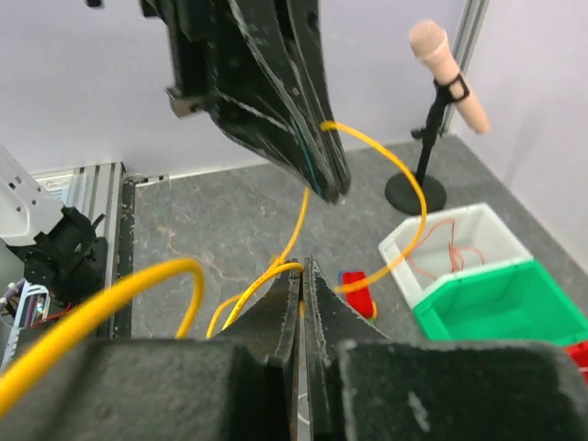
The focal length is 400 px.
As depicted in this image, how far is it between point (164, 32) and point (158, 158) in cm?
26.1

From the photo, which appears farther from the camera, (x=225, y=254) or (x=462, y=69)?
(x=462, y=69)

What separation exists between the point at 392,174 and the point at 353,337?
2.473ft

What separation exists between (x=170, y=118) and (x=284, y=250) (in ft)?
1.176

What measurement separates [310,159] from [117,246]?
0.575m

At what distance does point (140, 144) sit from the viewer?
0.808m

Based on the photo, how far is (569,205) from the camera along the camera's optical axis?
64.3 centimetres

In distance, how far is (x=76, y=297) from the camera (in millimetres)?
571

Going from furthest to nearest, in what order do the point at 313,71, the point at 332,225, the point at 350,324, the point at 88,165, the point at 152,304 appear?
the point at 88,165
the point at 332,225
the point at 152,304
the point at 313,71
the point at 350,324

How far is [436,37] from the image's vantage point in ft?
1.714

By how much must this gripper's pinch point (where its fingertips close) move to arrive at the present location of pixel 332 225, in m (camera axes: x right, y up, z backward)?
(0.065, 0.009, -0.550)

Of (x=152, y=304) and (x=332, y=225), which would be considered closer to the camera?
(x=152, y=304)

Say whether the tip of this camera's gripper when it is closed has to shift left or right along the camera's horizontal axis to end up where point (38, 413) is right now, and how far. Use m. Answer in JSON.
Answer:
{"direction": "left", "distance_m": 0.023}

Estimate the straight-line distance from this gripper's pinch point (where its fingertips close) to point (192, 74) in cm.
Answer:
12.6

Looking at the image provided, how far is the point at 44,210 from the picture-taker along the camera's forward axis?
48.6cm

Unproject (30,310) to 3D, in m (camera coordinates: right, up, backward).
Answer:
(-0.383, -0.131, -0.586)

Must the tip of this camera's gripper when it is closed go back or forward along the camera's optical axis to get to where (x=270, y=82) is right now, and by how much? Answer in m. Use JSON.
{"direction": "forward", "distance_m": 0.030}

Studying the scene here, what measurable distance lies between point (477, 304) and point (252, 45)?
52.6 cm

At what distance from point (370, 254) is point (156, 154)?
19.28 inches

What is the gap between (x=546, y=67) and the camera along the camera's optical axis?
64.2cm

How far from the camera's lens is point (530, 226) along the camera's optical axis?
2.291ft

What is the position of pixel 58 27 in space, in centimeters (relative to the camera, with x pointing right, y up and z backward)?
(-37.0, 30.4, -63.0)

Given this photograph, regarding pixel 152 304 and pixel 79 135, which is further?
pixel 79 135

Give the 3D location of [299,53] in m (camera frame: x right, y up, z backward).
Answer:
(0.003, 0.076, -0.182)

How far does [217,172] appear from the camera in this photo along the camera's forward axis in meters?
0.803

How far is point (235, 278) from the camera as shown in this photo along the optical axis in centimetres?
62.0

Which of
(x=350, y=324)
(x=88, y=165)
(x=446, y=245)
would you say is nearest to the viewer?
(x=350, y=324)
